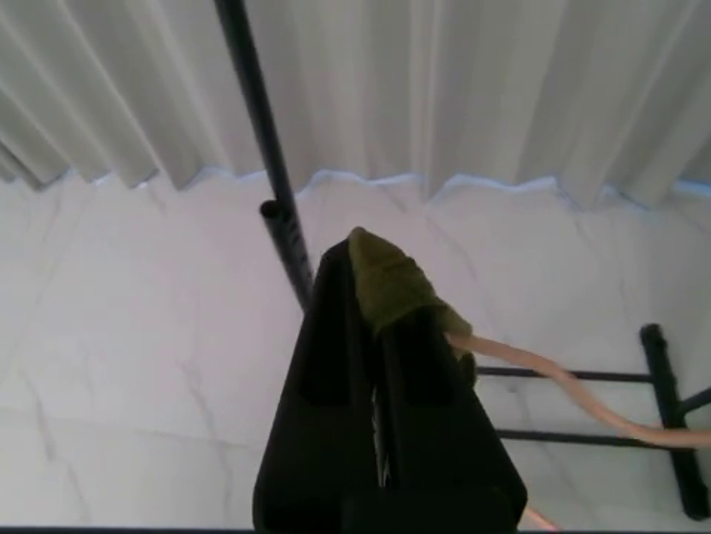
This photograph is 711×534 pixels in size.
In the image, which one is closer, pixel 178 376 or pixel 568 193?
pixel 178 376

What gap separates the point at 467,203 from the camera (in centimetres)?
143.6

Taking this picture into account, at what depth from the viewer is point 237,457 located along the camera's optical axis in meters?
1.111

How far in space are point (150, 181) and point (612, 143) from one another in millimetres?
1334

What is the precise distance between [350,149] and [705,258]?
0.973 meters

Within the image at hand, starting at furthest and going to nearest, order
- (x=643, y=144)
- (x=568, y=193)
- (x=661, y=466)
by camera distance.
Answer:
1. (x=568, y=193)
2. (x=643, y=144)
3. (x=661, y=466)

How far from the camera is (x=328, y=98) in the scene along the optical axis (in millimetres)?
1279

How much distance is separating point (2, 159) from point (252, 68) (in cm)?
149.7

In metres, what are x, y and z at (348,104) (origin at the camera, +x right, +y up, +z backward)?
(-0.020, 0.427, -1.273)

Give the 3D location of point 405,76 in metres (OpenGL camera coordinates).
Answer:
(0.118, 0.462, -1.185)

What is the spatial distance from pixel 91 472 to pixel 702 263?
1613 mm

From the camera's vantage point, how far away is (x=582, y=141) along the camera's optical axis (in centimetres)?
127.4

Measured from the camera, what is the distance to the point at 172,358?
124.1cm

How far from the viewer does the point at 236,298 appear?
4.327 feet

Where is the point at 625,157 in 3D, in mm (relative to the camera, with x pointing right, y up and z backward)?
(675, 274, -1263)

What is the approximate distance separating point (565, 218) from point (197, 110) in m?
1.069

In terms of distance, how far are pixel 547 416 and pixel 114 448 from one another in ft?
3.364

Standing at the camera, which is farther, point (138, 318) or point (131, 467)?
point (138, 318)

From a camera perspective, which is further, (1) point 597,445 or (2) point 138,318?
(2) point 138,318

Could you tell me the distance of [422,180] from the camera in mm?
1412

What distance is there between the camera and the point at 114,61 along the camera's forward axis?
45.15 inches

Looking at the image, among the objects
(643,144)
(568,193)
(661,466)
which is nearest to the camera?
(661,466)

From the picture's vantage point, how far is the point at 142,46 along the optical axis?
1156 mm
